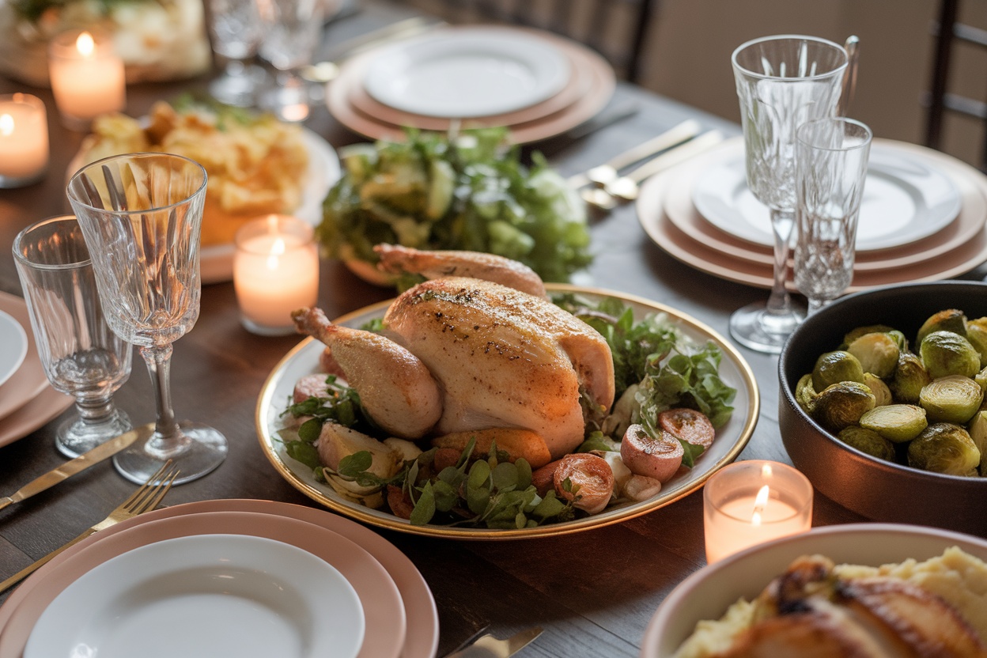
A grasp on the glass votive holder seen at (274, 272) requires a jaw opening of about 61 mm.
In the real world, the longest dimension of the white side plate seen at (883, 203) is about 201 mm.
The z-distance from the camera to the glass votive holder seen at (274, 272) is 1053 mm.
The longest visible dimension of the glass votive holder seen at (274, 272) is 85 mm.
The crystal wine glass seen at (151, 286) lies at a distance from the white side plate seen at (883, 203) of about 564 mm.
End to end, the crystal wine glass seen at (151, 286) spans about 195 mm.
